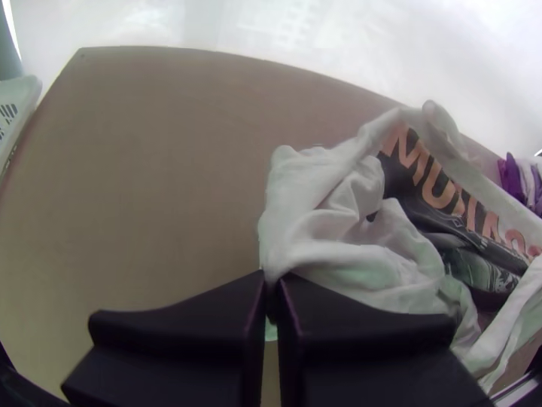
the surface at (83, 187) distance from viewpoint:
222 millimeters.
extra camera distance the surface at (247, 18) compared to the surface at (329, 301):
384 millimeters.
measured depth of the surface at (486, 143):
610 millimeters.
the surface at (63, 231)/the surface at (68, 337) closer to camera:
The surface at (68, 337).
